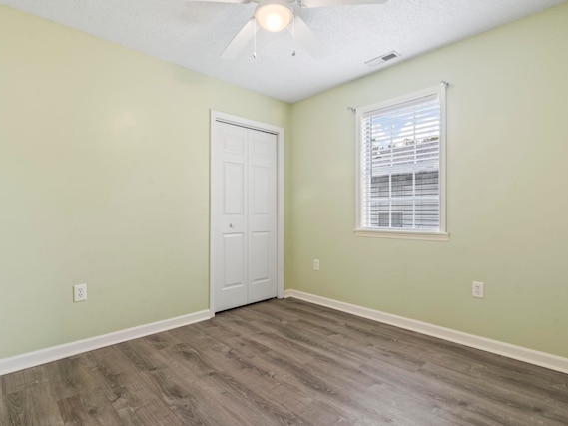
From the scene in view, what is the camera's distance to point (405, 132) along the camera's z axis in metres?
3.00

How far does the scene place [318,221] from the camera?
3.72 m

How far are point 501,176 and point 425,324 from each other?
141 centimetres

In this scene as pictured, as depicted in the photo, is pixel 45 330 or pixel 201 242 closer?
pixel 45 330

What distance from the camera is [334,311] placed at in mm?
3417

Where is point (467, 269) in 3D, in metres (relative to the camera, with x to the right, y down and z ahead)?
(1.51, 0.47, 2.57)

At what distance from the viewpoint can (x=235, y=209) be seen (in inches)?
138

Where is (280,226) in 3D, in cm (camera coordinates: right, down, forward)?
(-5, 18, 392)

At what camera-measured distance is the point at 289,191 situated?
4033mm

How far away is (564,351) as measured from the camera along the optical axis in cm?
213

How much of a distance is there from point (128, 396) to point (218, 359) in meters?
0.64

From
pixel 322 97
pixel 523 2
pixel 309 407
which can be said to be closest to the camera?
pixel 309 407

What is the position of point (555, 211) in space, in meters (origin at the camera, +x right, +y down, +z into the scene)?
(1.88, -0.01, 2.17)

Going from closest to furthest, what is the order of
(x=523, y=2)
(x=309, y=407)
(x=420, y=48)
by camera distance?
(x=309, y=407), (x=523, y=2), (x=420, y=48)

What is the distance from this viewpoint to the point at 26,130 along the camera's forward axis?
217 centimetres

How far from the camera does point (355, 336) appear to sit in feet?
8.92

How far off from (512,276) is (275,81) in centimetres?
281

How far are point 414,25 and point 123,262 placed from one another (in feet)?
9.87

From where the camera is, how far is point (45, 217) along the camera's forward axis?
2240 millimetres

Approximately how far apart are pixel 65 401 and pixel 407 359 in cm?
224

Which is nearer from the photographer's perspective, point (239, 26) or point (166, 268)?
point (239, 26)

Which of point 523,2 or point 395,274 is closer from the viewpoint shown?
point 523,2

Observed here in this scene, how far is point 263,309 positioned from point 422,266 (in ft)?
5.71
